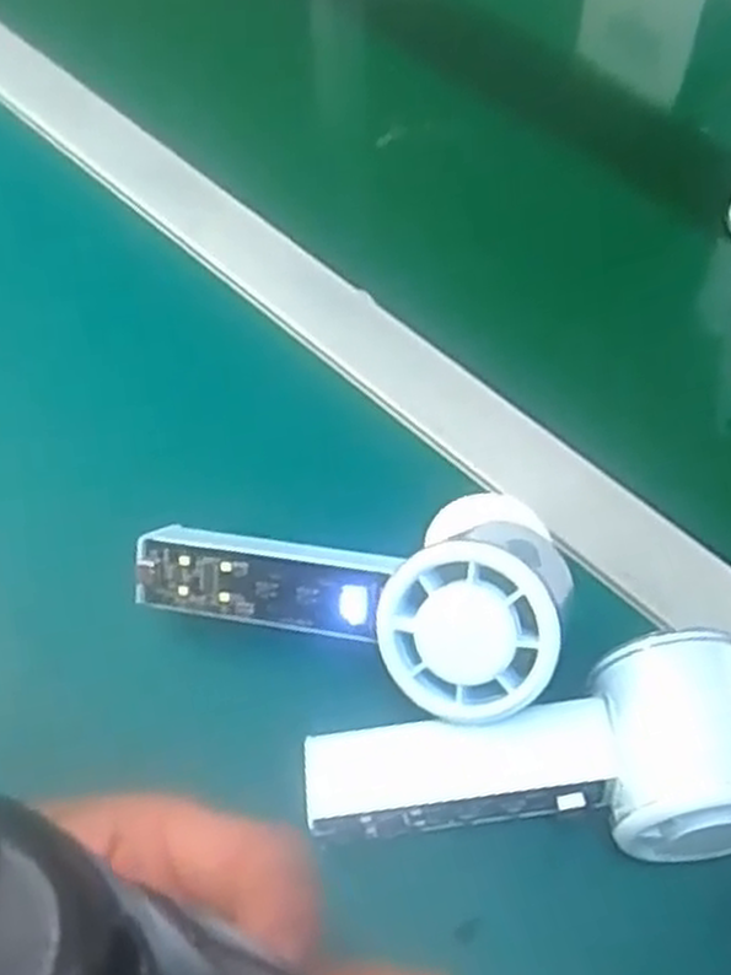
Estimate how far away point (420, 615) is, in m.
0.32
